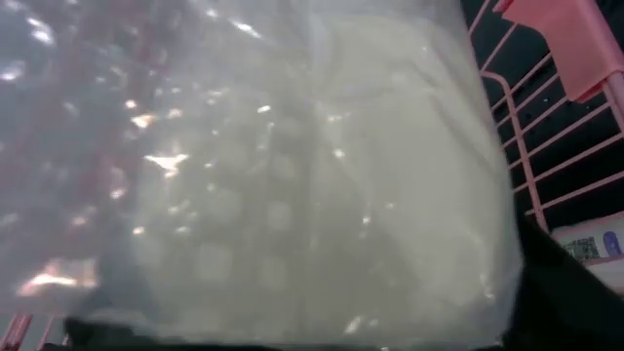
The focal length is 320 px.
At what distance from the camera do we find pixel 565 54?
20.3 centimetres

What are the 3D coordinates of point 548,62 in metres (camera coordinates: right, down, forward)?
(0.167, -0.082, 0.221)

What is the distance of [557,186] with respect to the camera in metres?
0.206

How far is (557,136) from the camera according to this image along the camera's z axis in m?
0.206

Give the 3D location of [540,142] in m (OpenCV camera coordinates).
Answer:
(0.161, -0.027, 0.221)

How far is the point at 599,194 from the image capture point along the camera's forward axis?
181 mm

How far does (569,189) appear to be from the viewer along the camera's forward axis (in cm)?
19.8

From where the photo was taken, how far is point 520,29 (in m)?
0.240

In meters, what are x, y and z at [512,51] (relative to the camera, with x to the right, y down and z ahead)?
(0.158, -0.101, 0.247)

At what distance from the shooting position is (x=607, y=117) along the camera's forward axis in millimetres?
181

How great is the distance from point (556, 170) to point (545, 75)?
7.0cm

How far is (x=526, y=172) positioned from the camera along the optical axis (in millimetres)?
229

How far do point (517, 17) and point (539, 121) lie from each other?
75mm

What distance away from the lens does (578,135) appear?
0.195 meters
